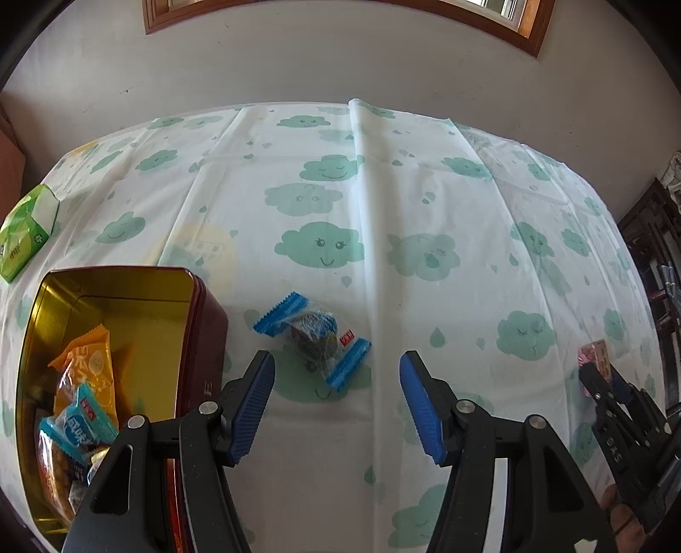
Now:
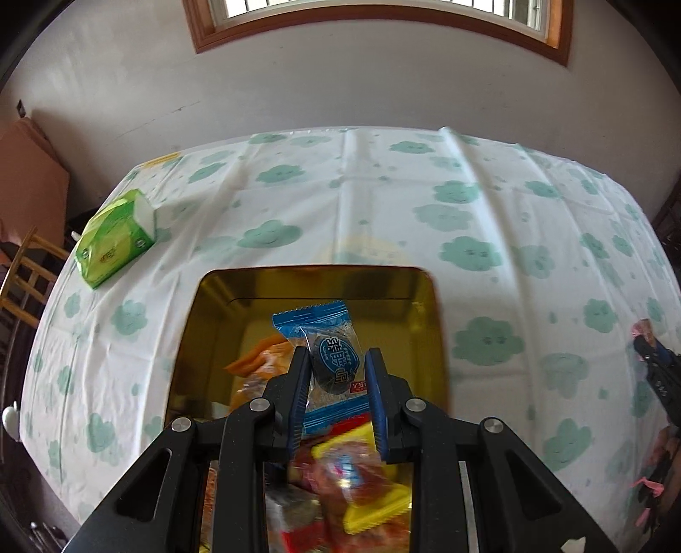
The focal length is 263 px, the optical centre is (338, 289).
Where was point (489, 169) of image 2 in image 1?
[395, 143]
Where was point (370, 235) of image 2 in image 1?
[203, 224]
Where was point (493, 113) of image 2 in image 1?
[447, 98]
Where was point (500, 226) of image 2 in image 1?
[379, 208]
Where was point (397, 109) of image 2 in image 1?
[341, 91]
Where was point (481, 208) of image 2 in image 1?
[356, 185]
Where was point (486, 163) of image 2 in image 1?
[394, 136]
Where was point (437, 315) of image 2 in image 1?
[184, 335]
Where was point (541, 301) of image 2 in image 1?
[421, 313]
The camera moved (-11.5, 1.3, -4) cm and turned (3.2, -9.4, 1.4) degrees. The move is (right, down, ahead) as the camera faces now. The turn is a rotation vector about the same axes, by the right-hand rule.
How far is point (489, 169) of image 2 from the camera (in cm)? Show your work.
Same point in image 1: (395, 143)
Lens distortion: too large to triangulate
Depth ~ 31.8 cm
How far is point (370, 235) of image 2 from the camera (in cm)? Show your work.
Same point in image 1: (203, 224)
Lens distortion: too large to triangulate
Depth ~ 26.2 cm
